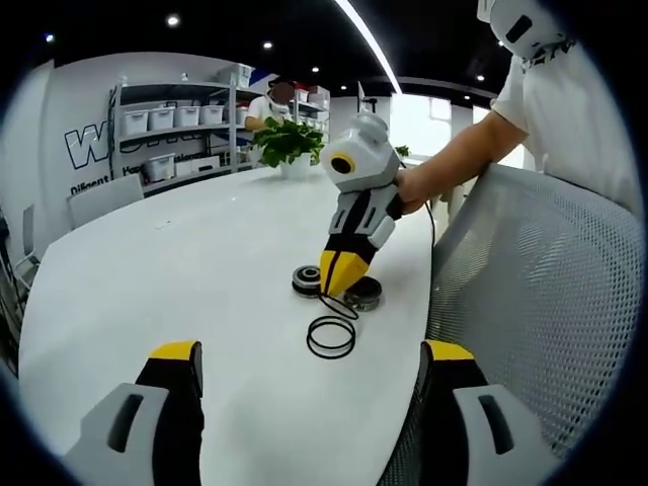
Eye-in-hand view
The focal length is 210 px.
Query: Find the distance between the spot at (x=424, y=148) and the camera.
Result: approximately 4.54 m
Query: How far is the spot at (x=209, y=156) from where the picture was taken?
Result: approximately 2.33 m
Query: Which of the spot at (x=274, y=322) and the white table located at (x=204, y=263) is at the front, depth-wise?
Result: the spot at (x=274, y=322)
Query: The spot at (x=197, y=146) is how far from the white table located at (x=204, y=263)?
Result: approximately 2.79 m
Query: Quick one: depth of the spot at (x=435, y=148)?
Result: approximately 4.42 m
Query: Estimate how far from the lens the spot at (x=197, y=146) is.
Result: approximately 2.26 m
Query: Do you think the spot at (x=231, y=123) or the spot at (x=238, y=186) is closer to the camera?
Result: the spot at (x=238, y=186)
